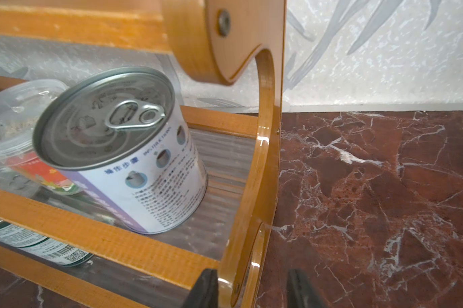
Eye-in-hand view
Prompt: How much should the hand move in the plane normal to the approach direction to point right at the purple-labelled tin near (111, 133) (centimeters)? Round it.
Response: left: 8 cm and up: 4 cm

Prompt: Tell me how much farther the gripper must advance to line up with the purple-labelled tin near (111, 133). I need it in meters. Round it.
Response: 0.05 m

